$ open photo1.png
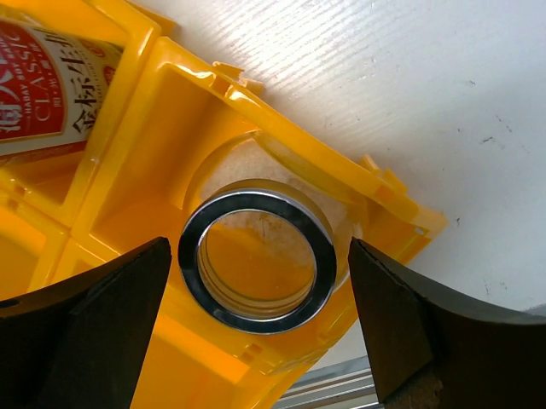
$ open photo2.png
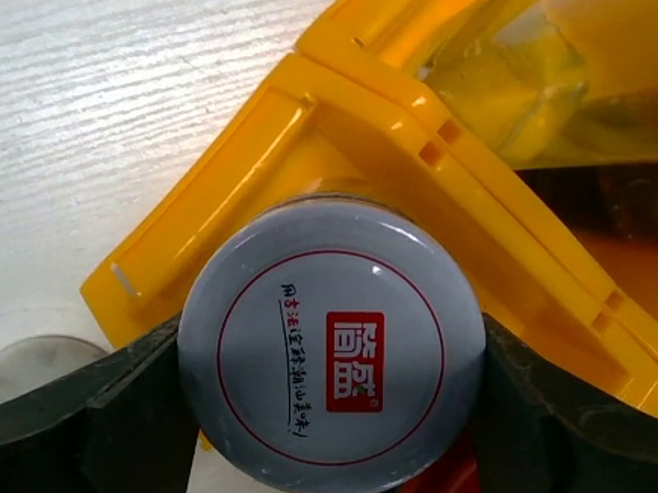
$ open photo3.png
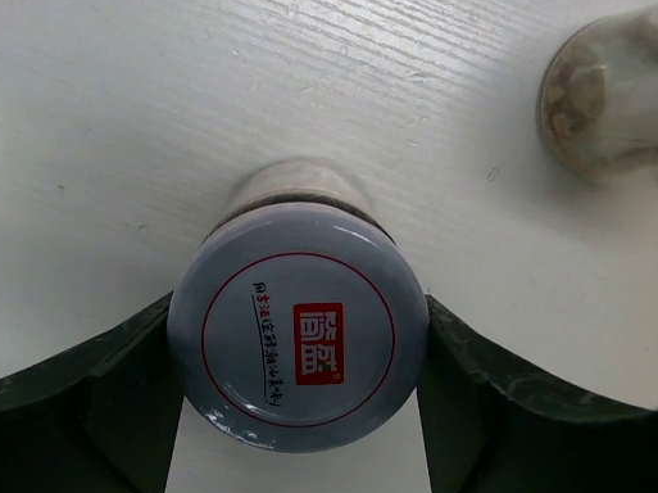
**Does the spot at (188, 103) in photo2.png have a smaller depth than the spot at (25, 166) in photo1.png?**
no

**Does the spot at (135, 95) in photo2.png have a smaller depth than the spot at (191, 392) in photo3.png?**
no

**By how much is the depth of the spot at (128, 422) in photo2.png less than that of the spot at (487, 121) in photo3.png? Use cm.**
10.3 centimetres

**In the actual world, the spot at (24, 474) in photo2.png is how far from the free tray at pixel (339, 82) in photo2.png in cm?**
16.5 centimetres

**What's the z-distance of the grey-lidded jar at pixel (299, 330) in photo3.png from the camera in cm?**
11.4 centimetres

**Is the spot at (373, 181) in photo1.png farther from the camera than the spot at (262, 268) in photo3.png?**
yes

